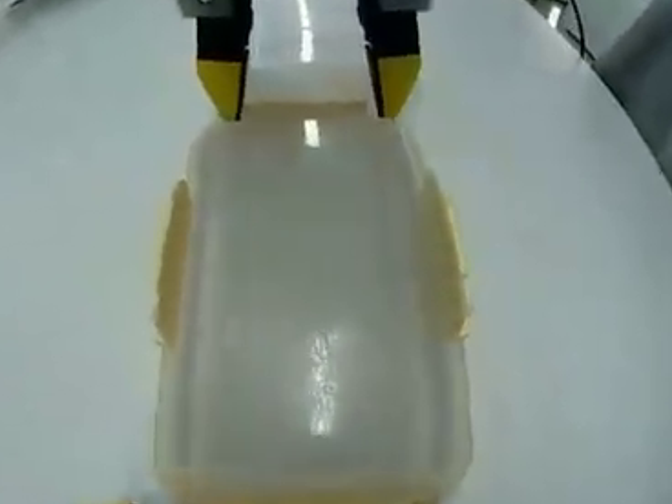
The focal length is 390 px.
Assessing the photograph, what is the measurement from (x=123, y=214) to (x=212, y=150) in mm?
55

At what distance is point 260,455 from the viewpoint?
0.117 meters

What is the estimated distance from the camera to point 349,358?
0.449 feet

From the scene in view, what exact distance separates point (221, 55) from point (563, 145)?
0.202 m

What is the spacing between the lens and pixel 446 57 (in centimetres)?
24.8

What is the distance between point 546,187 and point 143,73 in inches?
10.45

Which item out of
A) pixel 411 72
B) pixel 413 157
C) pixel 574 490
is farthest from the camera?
pixel 413 157

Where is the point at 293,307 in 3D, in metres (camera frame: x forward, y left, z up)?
(0.145, 0.016, -0.021)

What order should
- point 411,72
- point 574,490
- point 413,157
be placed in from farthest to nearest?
point 413,157
point 411,72
point 574,490

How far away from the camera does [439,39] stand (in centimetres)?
26.2

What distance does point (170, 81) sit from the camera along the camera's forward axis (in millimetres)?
223

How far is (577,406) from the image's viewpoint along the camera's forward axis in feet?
0.433

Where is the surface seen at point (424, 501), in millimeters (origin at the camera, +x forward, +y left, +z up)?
(111, -34, -83)

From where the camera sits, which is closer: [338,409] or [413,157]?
[338,409]

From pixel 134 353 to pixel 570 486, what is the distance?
0.615ft

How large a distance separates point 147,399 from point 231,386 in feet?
0.110

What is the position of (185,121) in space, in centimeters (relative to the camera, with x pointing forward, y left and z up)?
(20.0, 8.1, 7.8)

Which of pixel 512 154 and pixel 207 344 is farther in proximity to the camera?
pixel 512 154

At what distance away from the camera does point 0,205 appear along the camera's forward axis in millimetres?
173

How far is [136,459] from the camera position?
112 millimetres

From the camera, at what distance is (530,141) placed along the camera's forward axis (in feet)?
0.681

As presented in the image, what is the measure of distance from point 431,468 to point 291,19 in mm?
309

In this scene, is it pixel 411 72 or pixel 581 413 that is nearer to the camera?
pixel 581 413
